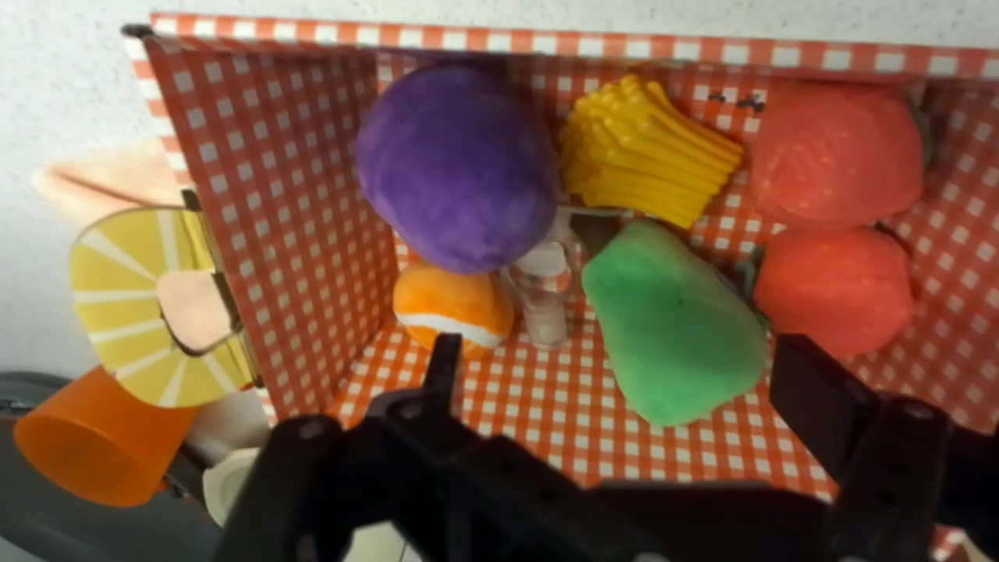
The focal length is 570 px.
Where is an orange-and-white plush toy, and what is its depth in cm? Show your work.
Location: (453, 307)
Opposite edges: (392, 301), (512, 322)
Apparent size = sqrt((512 - 392)^2 + (322 - 301)^2) = 122 px
Real size ≈ 5.7 cm
Distance = focal length * real size / apparent size = 570 * 5.7 / 122 = 26.6 cm
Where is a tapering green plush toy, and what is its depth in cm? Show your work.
Location: (675, 328)
Opposite edges: (596, 254), (730, 400)
Apparent size = sqrt((730 - 596)^2 + (400 - 254)^2) = 198 px
Real size ≈ 7.8 cm
Distance = focal length * real size / apparent size = 570 * 7.8 / 198 = 22.5 cm
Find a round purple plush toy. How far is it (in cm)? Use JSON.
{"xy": [461, 168], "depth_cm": 17.3}
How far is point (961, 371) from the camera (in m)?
0.192
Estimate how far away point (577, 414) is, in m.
0.256
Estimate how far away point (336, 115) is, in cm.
22.4
